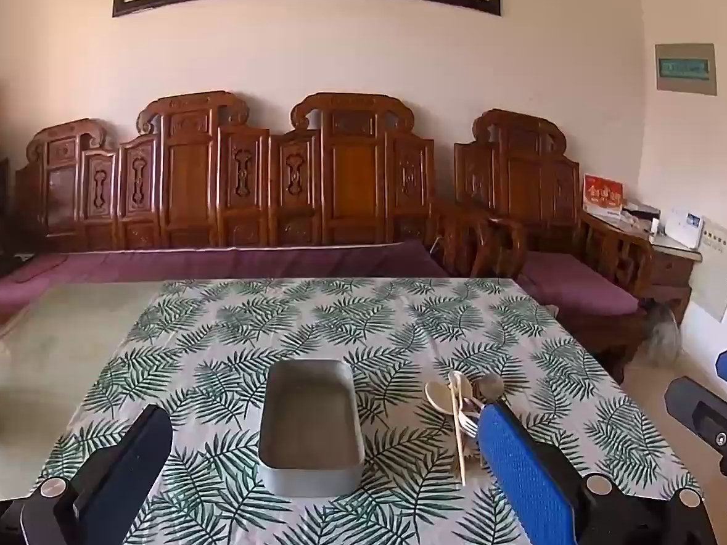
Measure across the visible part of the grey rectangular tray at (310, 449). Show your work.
Physical size ≈ 13.5 cm
Edge pixels: (260, 428), (360, 428)
Apparent size = 360 - 260 = 100 px
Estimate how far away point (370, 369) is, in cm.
62.2
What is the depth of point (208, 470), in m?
0.42
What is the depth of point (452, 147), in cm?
152.4
